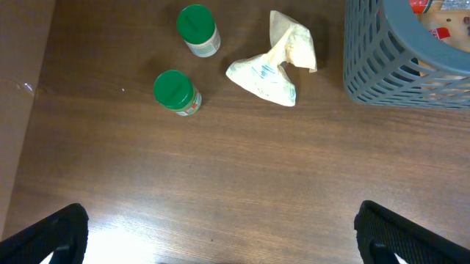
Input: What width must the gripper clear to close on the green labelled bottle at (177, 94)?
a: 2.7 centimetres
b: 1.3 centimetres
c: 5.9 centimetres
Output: c
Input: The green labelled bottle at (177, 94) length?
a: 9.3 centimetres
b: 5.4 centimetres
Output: a
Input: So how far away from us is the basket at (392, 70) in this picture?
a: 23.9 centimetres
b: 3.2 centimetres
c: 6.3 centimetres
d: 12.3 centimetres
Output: a
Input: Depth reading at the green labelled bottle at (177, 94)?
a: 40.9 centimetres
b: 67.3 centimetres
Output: a
